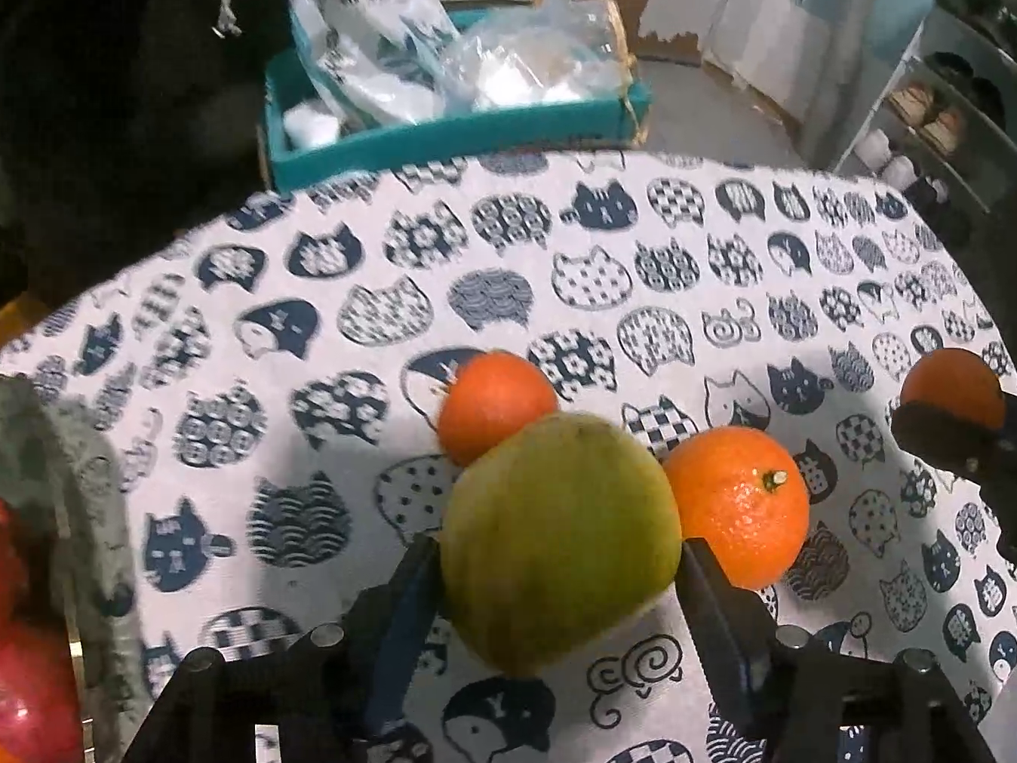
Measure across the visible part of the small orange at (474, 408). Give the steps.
Actual span ≈ 4.2 cm
Edge pixels: (437, 432), (538, 369)
Apparent span = √((538 - 437)² + (432 - 369)²) = 119 px
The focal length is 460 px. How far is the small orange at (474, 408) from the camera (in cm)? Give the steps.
Distance from the camera = focal length × actual span / apparent span = 460 × 4.2 / 119 = 16.2 cm
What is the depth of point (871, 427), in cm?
23.0
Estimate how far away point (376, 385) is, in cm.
18.0
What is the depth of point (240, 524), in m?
0.136
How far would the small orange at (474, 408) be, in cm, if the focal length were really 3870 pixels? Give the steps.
Distance from the camera = focal length × actual span / apparent span = 3870 × 4.2 / 119 = 136.6 cm
